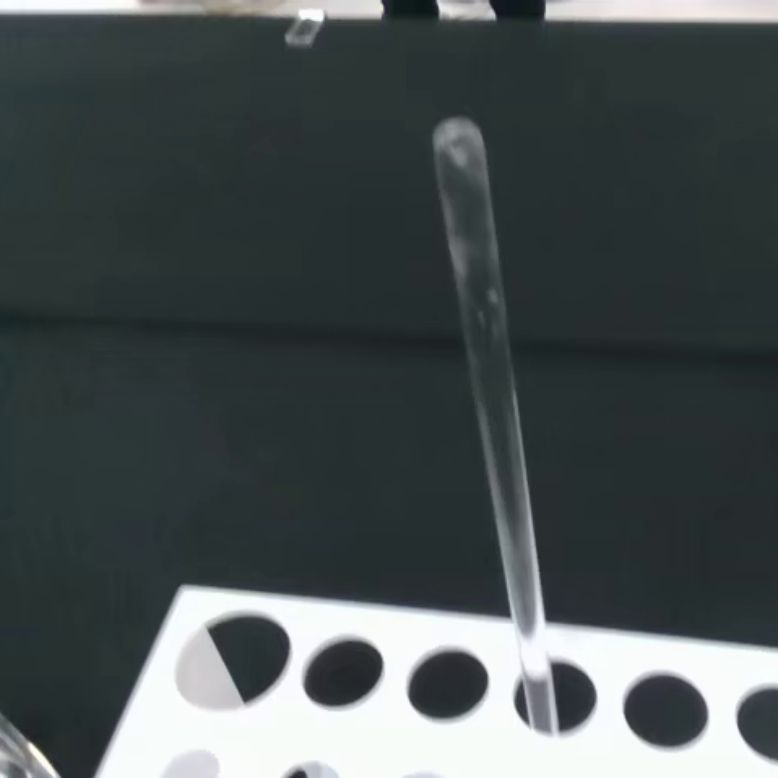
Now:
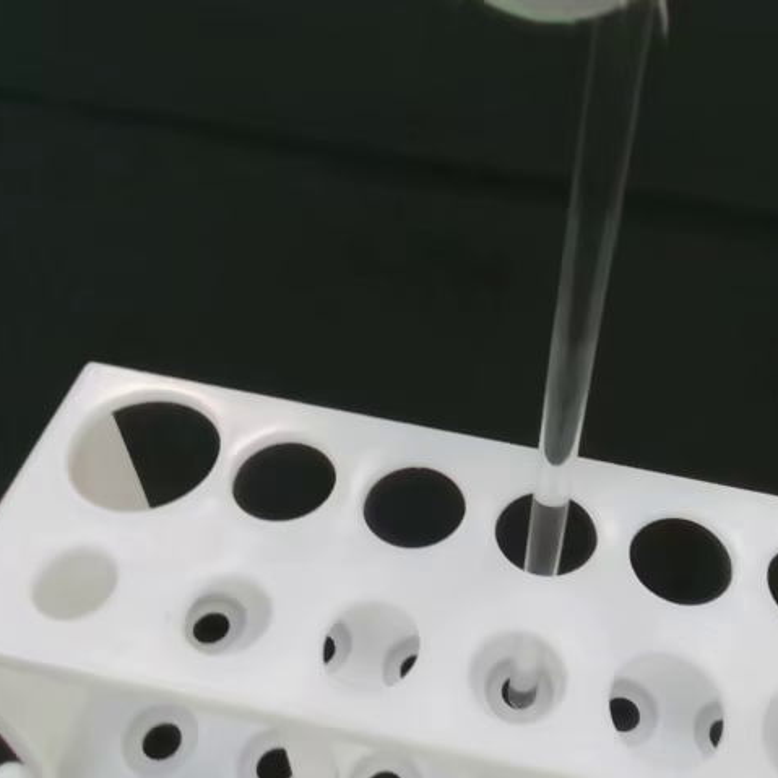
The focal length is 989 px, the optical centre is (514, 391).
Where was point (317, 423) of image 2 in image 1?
[367, 620]
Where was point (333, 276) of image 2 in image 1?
[375, 453]
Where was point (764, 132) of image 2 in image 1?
[741, 271]
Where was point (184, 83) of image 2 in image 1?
[235, 291]
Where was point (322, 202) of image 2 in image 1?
[360, 385]
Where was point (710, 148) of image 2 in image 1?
[694, 292]
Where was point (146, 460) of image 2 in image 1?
[232, 640]
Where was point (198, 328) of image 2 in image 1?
[265, 515]
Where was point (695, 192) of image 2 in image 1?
[684, 336]
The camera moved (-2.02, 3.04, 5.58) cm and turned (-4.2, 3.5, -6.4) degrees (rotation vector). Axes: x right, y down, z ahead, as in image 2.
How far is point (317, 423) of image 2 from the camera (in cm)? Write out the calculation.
In image 1: (367, 620)
Lens distortion: small
Corrected for the turn = (367, 620) rotated by (4.2, -3.5, 6.4) degrees = (286, 526)
Disparity in y = 526 − 423 = 103 px
Pixels from centre = 526 − 391 = 135 px
Depth = (focal length × move down − pixels from centre × move ahead) / disparity = (989 × 3.04 − 135 × 5.58) / 103 = (3006.56 − 753.3) / 103 = 2253.26 / 103 = 21.9 cm
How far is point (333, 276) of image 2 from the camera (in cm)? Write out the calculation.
In image 1: (375, 453)
Lens distortion: small
Corrected for the turn = (375, 453) rotated by (4.2, -3.5, 6.4) degrees = (311, 361)
Disparity in y = 361 − 276 = 85 px
Pixels from centre = 361 − 391 = -30 px
Depth = (focal length × move down − pixels from centre × move ahead) / disparity = (989 × 3.04 − (-30) × 5.58) / 85 = (3006.56 − (-167.4)) / 85 = 3173.96 / 85 = 37.3 cm
